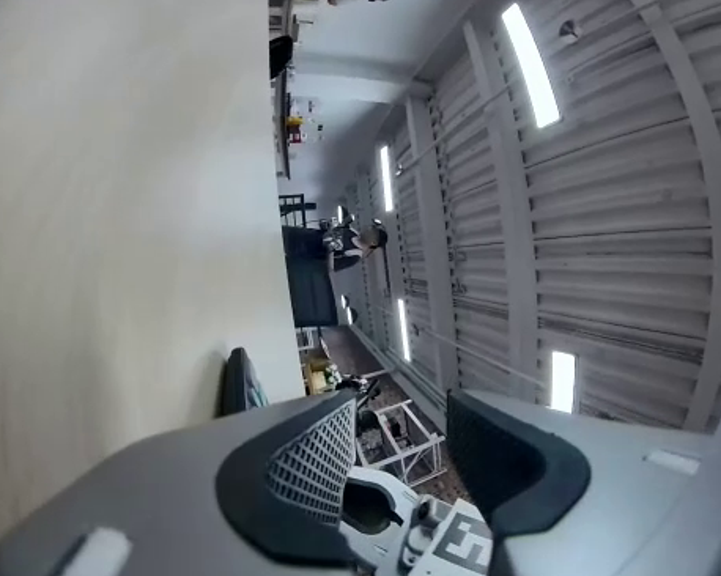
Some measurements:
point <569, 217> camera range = 157 cm
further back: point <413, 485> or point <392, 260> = point <392, 260>
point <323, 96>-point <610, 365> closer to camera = point <610, 365>
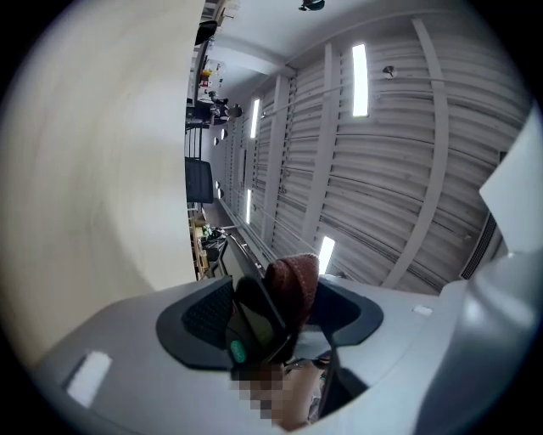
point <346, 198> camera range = 203 cm
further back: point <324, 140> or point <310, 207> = point <310, 207>
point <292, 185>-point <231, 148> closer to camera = point <292, 185>
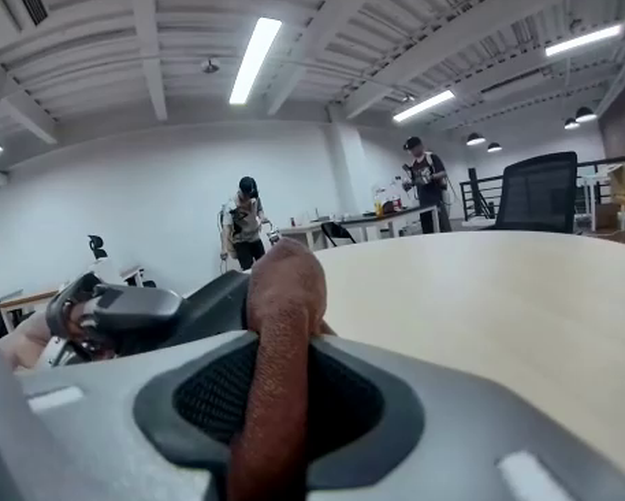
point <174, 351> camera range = 7 cm
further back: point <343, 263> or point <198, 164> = point <198, 164>
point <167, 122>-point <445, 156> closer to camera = point <167, 122>
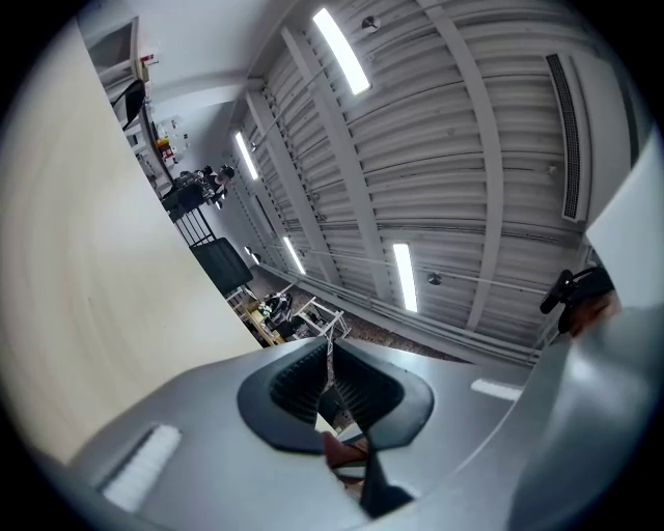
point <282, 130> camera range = 262 cm
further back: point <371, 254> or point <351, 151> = point <371, 254>
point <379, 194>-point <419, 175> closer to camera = point <419, 175>
